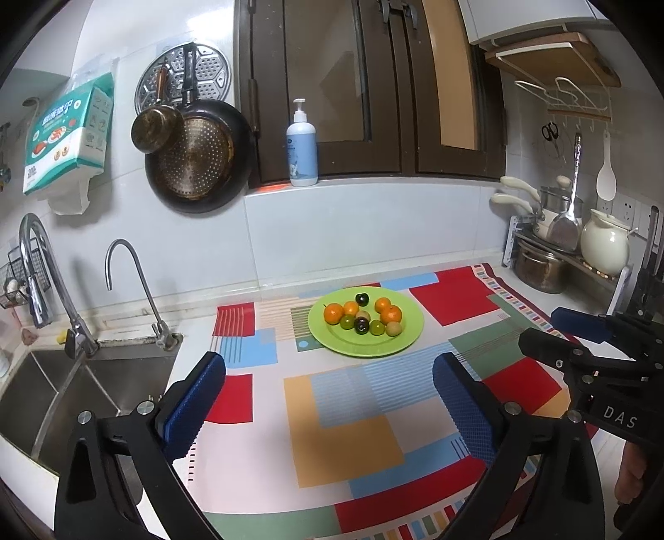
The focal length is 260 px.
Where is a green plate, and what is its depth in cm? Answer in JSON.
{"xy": [347, 342], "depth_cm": 42.9}
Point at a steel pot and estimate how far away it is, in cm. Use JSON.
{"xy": [540, 268], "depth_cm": 50.4}
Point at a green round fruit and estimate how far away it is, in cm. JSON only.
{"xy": [377, 327], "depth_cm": 44.1}
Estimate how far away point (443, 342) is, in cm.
41.5
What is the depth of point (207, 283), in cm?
52.5
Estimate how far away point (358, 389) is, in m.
0.35
